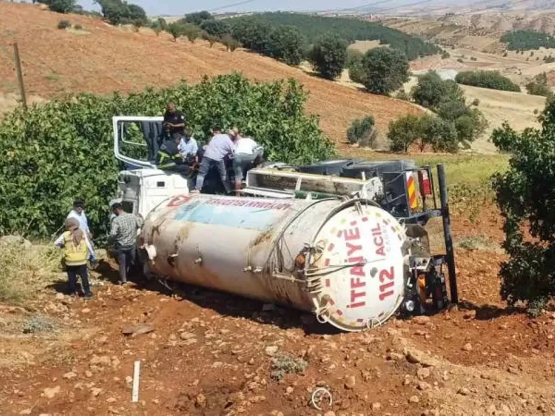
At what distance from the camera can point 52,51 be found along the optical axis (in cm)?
5805

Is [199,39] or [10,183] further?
[199,39]

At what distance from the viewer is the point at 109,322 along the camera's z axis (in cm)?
972

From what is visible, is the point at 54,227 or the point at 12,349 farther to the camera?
the point at 54,227

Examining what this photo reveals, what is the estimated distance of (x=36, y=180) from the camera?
13957 millimetres

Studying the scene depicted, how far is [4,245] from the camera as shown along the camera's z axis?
12.0 metres

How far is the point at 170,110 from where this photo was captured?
12.1 m

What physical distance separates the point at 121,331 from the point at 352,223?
3.41m

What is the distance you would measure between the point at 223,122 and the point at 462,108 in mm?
39678

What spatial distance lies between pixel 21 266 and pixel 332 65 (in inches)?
2395

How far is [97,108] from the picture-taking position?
50.4 ft

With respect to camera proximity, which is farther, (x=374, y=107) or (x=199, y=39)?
(x=199, y=39)

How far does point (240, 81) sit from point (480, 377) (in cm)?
1221

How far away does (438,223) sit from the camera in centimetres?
1675

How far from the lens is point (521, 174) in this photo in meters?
8.13

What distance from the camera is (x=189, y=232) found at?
962 centimetres

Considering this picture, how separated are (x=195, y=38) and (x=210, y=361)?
241 ft

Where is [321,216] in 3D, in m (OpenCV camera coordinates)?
(0.50, 0.10, 8.09)

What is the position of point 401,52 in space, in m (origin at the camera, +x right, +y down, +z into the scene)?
(12.12, -15.21, 69.75)

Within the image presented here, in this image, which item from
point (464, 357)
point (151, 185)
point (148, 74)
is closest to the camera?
point (464, 357)

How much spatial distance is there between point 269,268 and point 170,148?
4.63 meters

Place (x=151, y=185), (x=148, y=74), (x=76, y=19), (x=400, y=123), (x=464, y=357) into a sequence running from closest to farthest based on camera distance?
1. (x=464, y=357)
2. (x=151, y=185)
3. (x=400, y=123)
4. (x=148, y=74)
5. (x=76, y=19)

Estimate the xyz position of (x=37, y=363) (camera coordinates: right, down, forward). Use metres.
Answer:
(-2.79, 1.81, 8.07)
